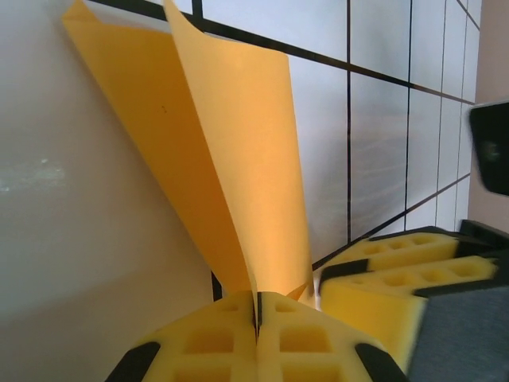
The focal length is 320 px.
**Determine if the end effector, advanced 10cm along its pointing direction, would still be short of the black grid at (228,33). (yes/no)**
no

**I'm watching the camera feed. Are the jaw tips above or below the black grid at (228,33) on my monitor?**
below

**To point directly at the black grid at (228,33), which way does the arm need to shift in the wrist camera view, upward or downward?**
up

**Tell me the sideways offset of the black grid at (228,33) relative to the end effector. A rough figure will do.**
left: 1cm

